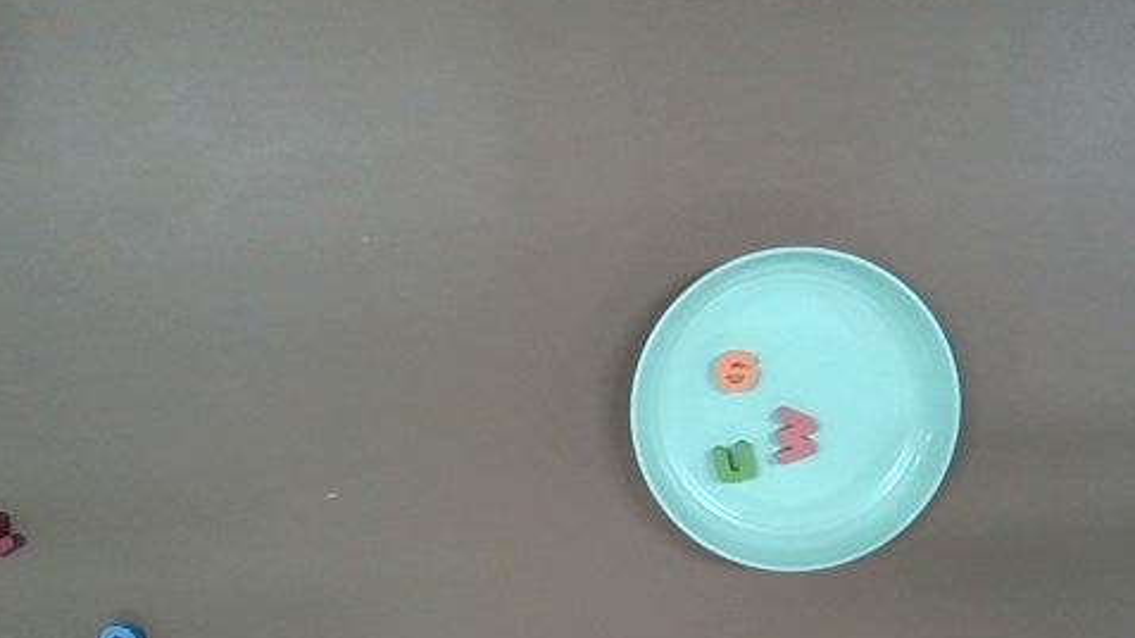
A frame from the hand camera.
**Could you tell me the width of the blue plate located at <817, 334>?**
19.9cm wide.

